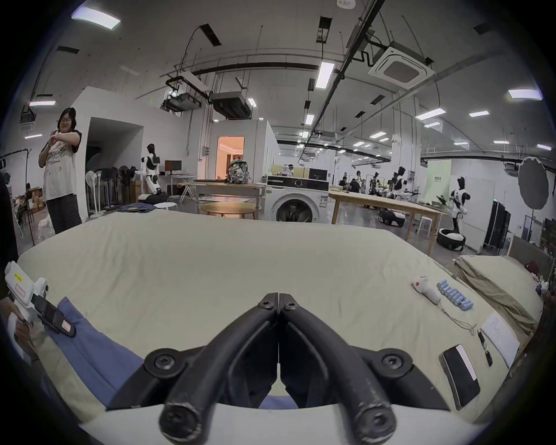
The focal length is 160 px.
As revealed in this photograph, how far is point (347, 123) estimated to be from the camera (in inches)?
299.17

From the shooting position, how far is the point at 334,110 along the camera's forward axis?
23.887 ft

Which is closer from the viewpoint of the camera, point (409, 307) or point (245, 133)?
point (409, 307)

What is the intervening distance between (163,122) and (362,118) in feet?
31.59

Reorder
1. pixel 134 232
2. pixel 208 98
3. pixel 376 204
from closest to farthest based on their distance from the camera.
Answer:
pixel 134 232 → pixel 376 204 → pixel 208 98

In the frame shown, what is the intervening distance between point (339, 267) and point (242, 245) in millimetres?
371

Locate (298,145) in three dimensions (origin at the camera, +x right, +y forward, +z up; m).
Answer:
(1.062, 7.833, 3.954)

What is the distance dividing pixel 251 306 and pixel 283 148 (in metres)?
8.75

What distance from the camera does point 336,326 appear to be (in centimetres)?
28.8

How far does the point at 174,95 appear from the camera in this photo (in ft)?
11.80

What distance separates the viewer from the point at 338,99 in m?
6.25

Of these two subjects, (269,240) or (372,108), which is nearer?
(269,240)

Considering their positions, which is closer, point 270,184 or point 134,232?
point 134,232

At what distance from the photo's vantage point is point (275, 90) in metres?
6.18

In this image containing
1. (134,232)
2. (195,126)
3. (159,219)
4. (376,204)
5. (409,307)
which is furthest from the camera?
(195,126)

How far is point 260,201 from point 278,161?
7118mm

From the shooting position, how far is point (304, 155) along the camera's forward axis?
7.92m

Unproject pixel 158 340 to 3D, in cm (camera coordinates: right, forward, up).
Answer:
(-22.1, 19.7, -21.8)

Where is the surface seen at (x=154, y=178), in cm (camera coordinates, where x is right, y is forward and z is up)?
(-286.6, 303.6, 102.7)

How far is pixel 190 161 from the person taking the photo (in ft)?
17.50

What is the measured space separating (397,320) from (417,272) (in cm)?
32.1

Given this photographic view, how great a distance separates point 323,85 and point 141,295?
16.120 ft

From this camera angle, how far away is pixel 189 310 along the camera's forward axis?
11.45 inches
